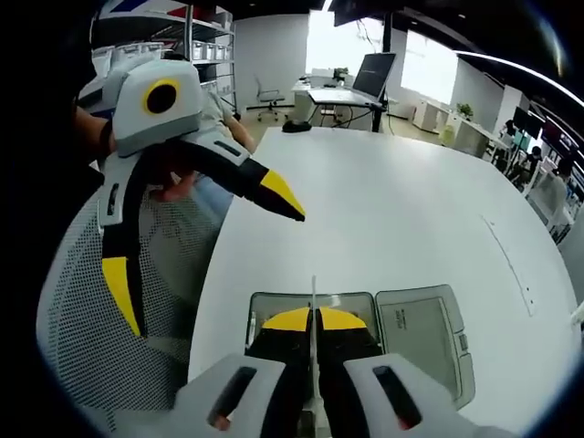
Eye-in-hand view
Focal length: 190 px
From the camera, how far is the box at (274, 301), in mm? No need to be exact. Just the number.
166
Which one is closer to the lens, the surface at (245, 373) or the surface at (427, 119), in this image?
surface at (245, 373)
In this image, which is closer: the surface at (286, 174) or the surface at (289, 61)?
surface at (286, 174)
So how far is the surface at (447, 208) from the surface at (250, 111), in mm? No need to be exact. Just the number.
4609
